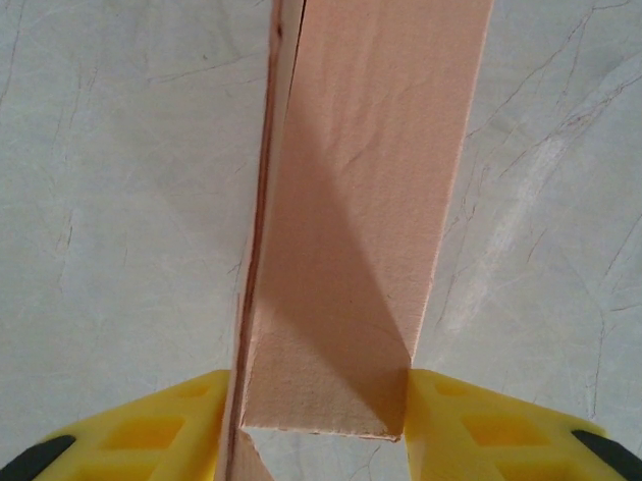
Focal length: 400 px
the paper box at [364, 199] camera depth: 79 millimetres
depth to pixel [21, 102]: 177 millimetres
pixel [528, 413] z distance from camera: 69 millimetres
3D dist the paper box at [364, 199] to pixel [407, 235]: 12 millimetres
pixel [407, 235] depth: 82 millimetres
